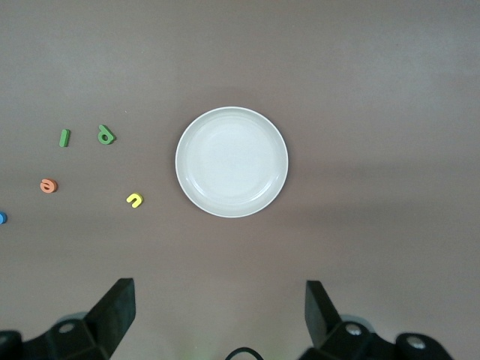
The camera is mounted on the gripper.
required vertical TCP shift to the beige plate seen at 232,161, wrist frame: Up 5.2 cm.
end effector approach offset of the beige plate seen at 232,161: 37.5 cm.
